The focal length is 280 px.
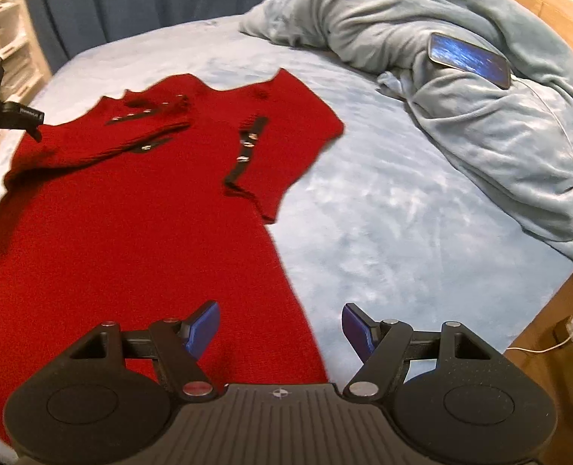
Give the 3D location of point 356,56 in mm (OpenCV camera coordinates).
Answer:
(169, -425, 570)

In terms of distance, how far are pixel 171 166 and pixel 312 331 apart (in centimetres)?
27.4

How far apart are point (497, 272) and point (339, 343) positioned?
0.24 m

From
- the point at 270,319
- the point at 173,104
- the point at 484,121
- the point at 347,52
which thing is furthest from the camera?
the point at 347,52

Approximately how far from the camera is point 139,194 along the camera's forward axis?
319 millimetres

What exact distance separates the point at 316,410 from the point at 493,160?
44.9cm

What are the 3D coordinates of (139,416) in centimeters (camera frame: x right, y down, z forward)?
(-3.0, 3.7, 4.2)

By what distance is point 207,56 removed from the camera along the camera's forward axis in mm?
671

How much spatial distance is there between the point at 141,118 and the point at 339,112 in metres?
0.35

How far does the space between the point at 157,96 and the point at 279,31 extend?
0.51 meters

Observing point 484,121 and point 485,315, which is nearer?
point 485,315

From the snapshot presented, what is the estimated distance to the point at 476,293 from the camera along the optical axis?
0.894 ft

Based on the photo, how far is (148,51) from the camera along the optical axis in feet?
2.50

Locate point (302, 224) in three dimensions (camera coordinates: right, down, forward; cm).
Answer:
(1.9, -0.9, 32.2)

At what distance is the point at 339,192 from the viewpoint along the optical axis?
13.94 inches

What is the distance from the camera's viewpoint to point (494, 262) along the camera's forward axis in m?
0.30

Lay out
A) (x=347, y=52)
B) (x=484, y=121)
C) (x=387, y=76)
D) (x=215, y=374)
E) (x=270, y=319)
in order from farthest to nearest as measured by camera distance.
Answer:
(x=347, y=52), (x=387, y=76), (x=484, y=121), (x=270, y=319), (x=215, y=374)

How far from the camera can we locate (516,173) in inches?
12.25

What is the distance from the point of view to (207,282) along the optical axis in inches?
10.18

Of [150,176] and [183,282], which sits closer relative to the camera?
[183,282]

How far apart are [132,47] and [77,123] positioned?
2.267ft

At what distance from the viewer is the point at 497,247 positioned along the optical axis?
31.2 cm

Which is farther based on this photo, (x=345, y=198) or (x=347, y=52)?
(x=347, y=52)
